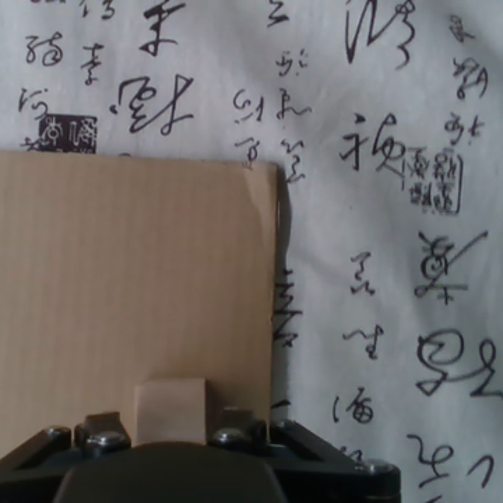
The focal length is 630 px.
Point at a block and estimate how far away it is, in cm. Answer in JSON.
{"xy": [169, 410], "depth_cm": 26.8}
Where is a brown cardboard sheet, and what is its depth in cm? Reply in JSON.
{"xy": [9, 280], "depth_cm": 30.8}
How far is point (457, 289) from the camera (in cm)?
29.8
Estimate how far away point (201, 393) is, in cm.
27.0
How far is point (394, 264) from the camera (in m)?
0.299
